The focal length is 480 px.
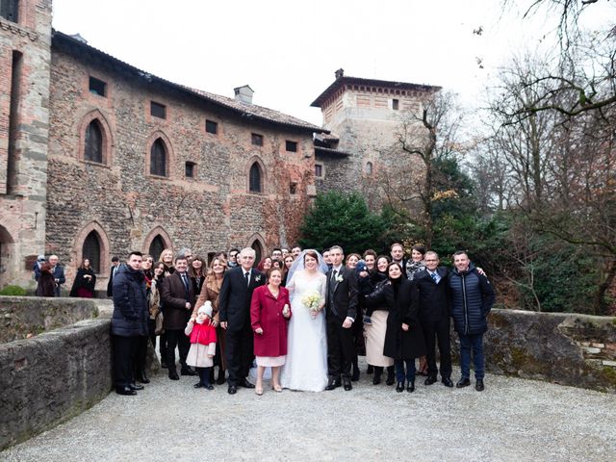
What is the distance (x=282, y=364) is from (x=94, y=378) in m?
2.32

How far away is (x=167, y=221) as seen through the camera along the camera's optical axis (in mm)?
20312

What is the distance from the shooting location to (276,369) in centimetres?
651

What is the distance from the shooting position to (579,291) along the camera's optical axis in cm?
1559

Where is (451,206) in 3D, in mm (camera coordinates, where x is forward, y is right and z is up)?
(24688, 7428, 1267)

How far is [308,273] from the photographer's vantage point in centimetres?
686

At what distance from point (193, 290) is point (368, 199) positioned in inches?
909

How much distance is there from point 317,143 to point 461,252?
2583cm

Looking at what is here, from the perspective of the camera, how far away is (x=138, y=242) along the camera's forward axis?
62.2 ft

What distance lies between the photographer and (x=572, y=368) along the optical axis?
6273mm

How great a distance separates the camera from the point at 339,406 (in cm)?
555

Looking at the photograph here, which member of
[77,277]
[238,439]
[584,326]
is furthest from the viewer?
[77,277]

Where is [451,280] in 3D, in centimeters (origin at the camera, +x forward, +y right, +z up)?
(668, 201, -69)

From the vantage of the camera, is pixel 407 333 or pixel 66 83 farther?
pixel 66 83

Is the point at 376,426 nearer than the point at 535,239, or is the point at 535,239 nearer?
the point at 376,426

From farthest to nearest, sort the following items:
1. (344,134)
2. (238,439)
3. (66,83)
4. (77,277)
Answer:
(344,134) → (66,83) → (77,277) → (238,439)

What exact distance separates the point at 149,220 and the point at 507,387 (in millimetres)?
16240

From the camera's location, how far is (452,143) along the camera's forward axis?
90.8ft

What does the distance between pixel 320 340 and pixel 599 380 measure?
3592mm

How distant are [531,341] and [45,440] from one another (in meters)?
5.98

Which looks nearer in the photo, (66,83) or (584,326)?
(584,326)

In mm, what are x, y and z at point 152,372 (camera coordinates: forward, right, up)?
(7129, -2317, -2102)

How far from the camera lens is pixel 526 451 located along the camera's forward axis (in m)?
4.10
